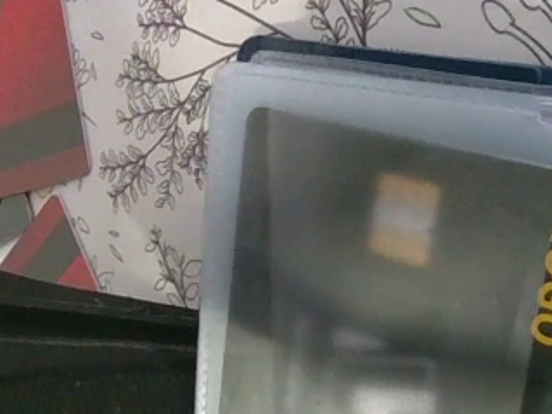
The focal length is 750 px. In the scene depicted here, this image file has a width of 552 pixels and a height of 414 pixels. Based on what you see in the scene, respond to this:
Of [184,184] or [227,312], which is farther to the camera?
[184,184]

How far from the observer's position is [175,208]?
0.511ft

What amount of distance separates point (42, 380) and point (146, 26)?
76mm

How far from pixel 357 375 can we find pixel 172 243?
6.6 cm

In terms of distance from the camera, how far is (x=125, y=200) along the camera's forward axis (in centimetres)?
16.8

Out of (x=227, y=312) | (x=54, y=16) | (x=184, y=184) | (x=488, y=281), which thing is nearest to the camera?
(x=488, y=281)

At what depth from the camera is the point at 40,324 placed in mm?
133

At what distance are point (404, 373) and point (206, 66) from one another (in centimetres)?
7.3

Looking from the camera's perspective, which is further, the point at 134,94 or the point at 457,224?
the point at 134,94

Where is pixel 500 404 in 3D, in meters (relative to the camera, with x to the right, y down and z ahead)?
(0.028, 0.024, 0.091)

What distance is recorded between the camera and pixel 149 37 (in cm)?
15.5

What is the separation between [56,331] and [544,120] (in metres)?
0.09

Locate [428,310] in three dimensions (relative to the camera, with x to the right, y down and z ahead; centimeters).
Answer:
(2.0, 1.3, 9.6)

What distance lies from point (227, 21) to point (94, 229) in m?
0.07

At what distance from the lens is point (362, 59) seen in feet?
0.39

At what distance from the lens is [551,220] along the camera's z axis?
8.5cm

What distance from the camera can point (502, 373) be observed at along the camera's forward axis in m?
0.09

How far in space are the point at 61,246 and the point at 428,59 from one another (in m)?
0.11

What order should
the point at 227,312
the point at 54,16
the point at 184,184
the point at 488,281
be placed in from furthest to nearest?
the point at 54,16 > the point at 184,184 > the point at 227,312 > the point at 488,281

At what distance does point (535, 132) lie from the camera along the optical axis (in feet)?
0.28

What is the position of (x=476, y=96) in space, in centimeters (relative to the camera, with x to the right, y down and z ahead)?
(2.5, -1.4, 9.1)

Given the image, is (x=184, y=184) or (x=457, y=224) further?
(x=184, y=184)

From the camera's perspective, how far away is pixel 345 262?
102 millimetres
